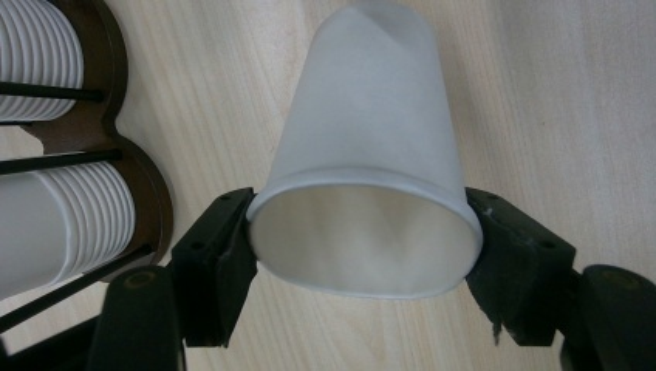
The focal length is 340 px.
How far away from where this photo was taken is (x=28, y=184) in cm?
16.6

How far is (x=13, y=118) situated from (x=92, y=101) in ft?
0.133

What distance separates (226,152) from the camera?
0.206m

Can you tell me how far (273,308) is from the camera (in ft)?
0.721

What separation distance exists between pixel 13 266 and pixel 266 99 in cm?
14.7

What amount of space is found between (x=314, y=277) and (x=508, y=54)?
146mm

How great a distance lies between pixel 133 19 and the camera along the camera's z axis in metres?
0.203

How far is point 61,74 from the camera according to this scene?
7.57 inches

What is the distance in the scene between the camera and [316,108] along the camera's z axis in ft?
0.253

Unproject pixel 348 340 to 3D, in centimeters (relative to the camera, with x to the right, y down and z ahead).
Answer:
(1.3, 9.8, 21.1)

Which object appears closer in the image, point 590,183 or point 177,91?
point 590,183

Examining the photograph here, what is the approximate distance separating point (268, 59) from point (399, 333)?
0.584ft

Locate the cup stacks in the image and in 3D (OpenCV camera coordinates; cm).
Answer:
(44, 70), at (-15.7, -6.4, 18.4)

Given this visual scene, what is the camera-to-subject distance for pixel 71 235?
6.94 inches

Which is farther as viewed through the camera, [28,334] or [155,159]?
[28,334]

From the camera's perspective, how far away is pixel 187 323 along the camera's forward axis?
6.7 cm

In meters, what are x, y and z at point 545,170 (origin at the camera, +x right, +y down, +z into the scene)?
(0.108, -0.007, 0.167)

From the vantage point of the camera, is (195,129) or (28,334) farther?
(28,334)
